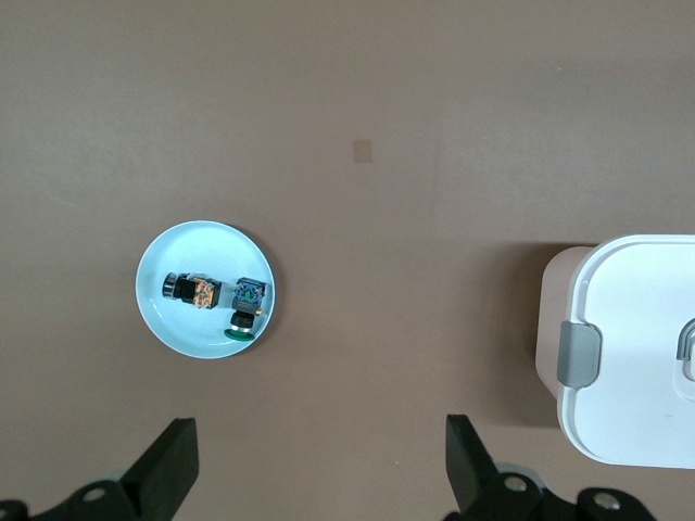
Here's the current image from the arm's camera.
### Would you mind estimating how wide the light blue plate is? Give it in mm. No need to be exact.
187

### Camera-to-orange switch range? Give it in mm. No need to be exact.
539

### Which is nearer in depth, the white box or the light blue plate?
white box

